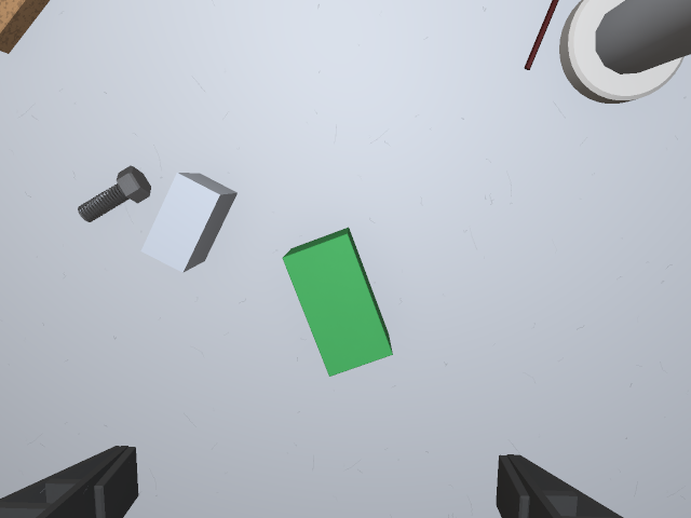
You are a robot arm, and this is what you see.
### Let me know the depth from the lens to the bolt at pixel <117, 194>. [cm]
40.9 centimeters

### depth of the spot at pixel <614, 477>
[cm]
45.5 centimeters

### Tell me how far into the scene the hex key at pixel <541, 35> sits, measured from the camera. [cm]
39.5 centimeters

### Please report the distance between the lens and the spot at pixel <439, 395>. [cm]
44.8 centimeters

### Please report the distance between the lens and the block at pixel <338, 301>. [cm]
38.2 centimeters

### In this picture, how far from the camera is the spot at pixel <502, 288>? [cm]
43.1 centimeters

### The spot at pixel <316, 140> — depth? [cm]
41.6 centimeters

